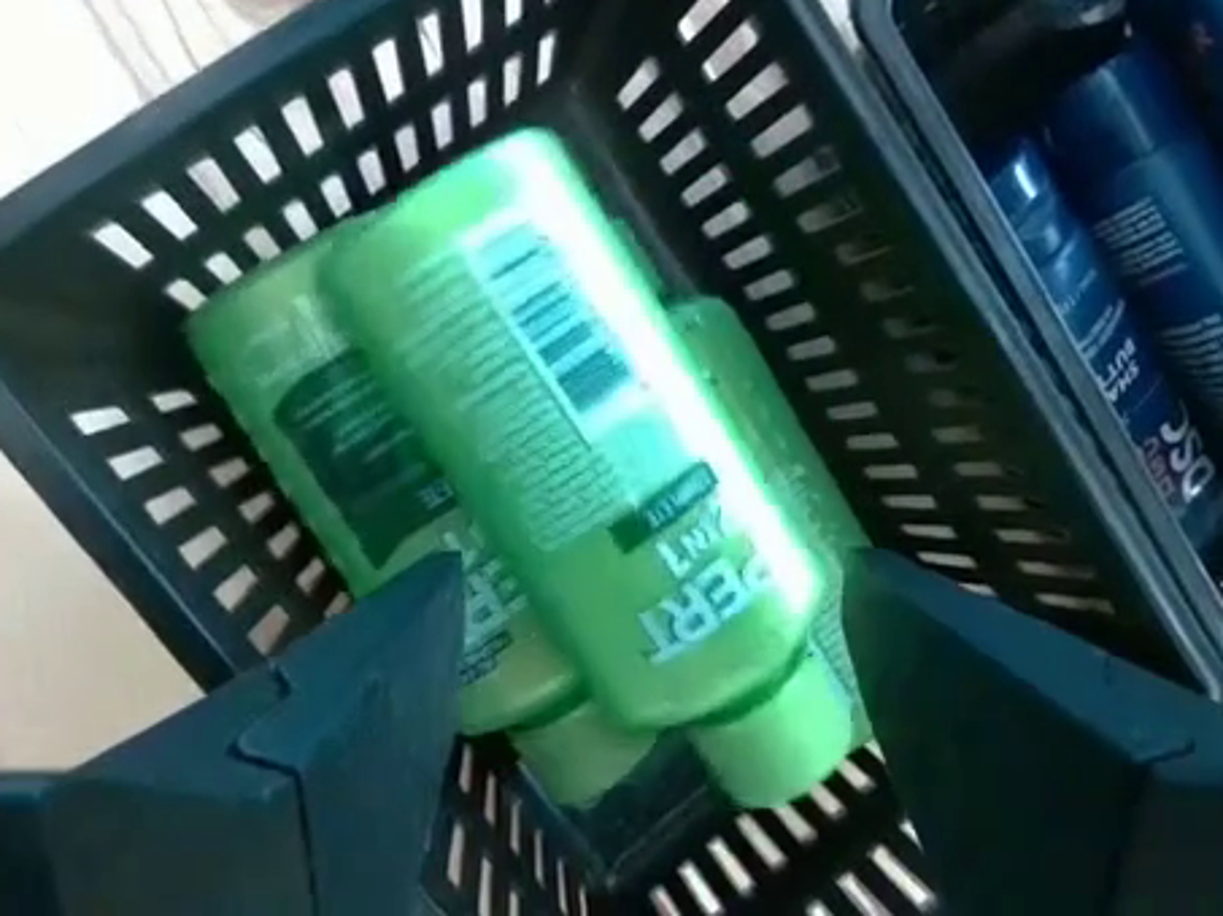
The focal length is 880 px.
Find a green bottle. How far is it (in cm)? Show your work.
Pixel: (500, 312)
Edges: (419, 188), (815, 781)
Apparent size = √((815 - 419)² + (781 - 188)²) = 713 px
True size ≈ 10.1 cm
Distance from the camera = focal length · true size / apparent size = 880 · 10.1 / 713 = 12.5 cm
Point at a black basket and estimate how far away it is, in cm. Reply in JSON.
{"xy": [657, 49], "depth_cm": 13.7}
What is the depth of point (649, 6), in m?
0.13
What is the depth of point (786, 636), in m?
0.12
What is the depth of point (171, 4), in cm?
15.2
